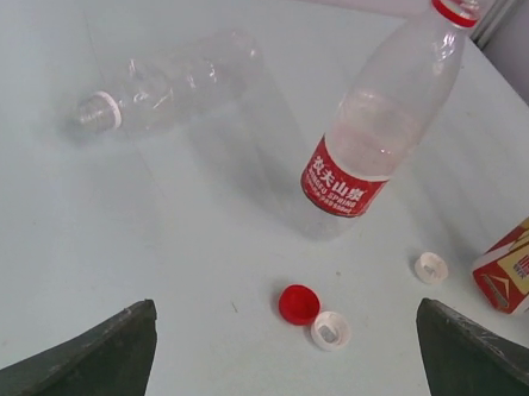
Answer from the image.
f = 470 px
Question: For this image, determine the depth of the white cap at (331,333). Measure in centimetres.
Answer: Approx. 37.3 cm

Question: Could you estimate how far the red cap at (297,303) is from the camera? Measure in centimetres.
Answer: Approx. 36.9 cm

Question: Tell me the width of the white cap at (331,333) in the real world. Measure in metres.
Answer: Approx. 0.031 m

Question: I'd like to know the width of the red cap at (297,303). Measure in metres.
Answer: Approx. 0.032 m

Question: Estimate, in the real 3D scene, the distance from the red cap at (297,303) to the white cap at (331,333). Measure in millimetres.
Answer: Approx. 37 mm

